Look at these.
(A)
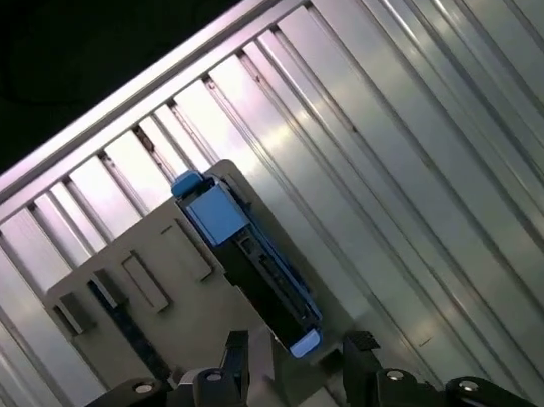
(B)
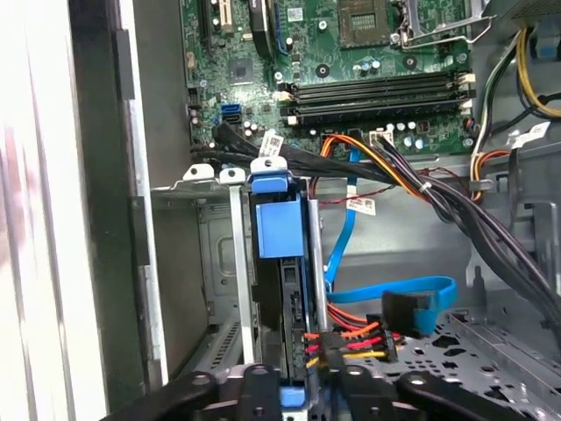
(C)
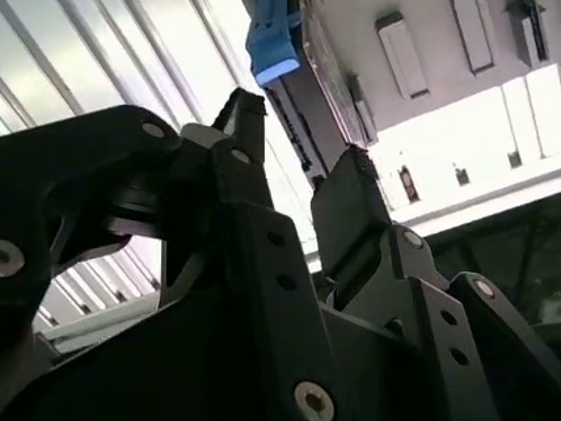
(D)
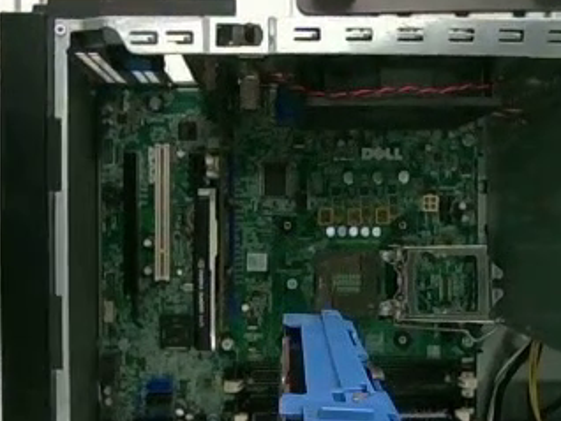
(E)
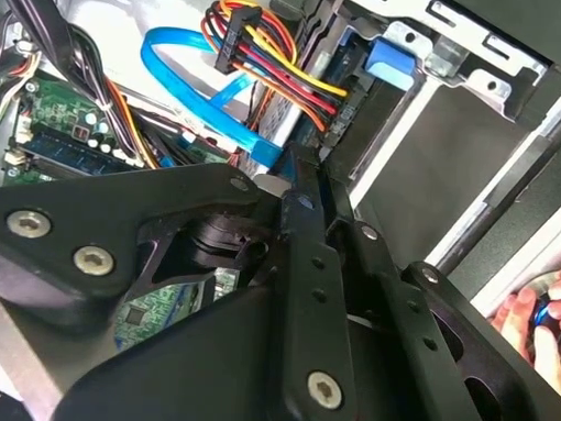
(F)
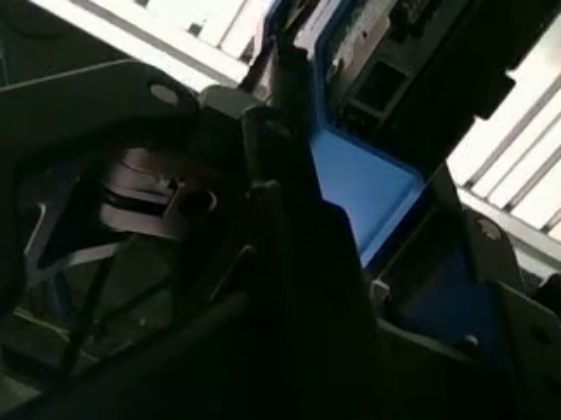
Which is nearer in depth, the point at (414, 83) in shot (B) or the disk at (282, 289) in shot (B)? the disk at (282, 289) in shot (B)
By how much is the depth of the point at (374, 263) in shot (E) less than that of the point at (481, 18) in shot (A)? 10.4 in
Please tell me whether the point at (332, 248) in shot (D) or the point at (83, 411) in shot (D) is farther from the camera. the point at (332, 248) in shot (D)
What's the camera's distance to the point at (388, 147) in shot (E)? about 6.7 in
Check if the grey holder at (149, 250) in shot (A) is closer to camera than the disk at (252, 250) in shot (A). no
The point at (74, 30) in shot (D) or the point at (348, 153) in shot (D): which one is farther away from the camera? the point at (348, 153) in shot (D)
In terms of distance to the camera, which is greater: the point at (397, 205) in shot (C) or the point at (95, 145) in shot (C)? the point at (397, 205) in shot (C)
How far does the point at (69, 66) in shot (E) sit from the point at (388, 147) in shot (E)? about 6.5 in
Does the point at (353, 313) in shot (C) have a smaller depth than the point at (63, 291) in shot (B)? yes
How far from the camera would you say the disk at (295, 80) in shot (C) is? about 7.7 in
